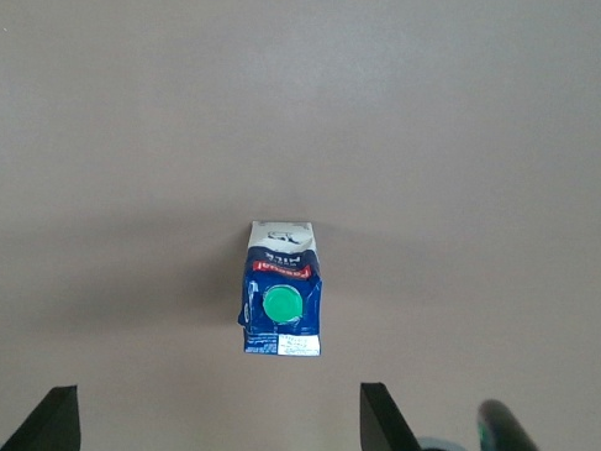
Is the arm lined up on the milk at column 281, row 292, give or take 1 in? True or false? false
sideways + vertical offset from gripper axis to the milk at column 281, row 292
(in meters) right: 0.04, then down: 0.04
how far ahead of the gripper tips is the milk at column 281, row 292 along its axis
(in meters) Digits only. 0.27
